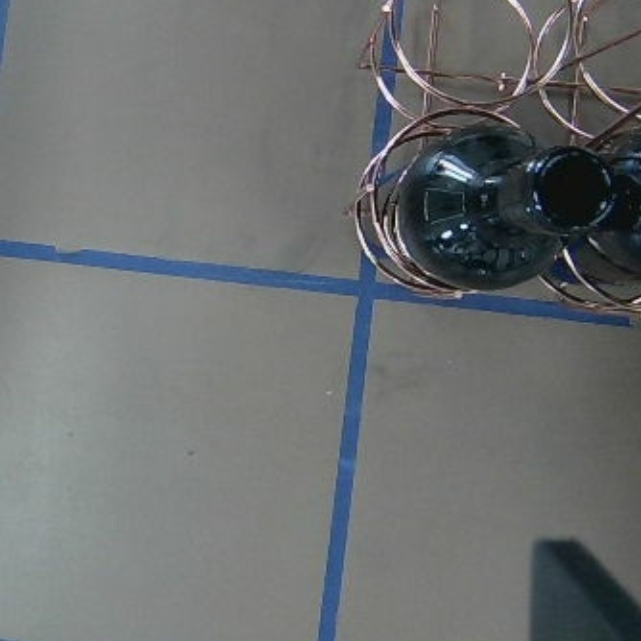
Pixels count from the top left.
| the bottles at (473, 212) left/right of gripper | right |
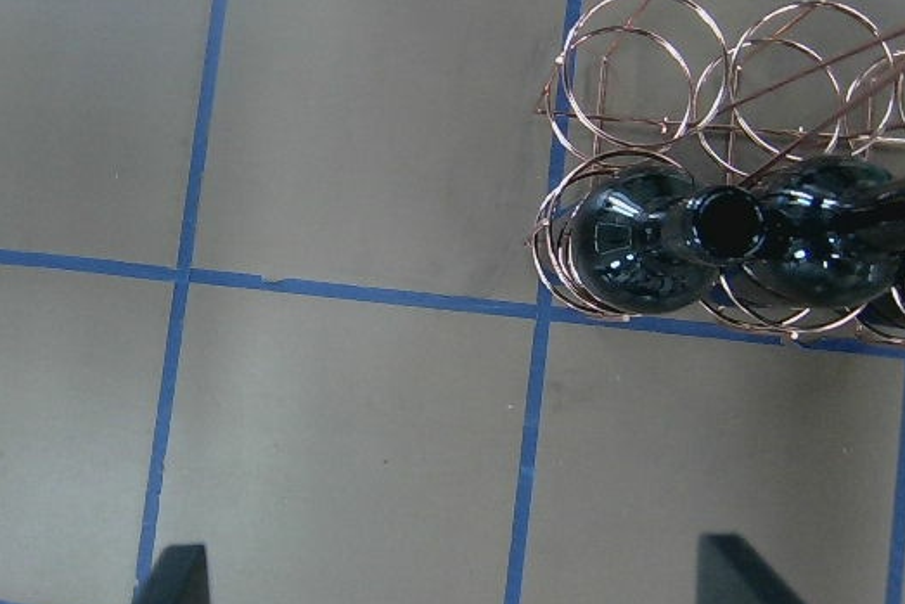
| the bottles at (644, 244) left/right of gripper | right |
